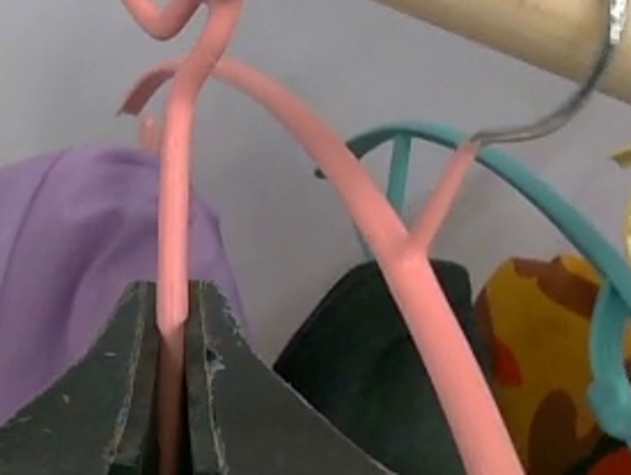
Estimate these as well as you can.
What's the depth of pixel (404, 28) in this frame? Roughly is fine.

47 cm

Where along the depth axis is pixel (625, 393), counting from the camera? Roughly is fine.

24 cm

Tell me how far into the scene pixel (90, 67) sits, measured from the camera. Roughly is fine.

50 cm

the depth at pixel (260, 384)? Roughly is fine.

10 cm

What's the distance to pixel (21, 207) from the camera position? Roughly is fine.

35 cm

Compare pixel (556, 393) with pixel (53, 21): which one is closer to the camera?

Pixel (556, 393)

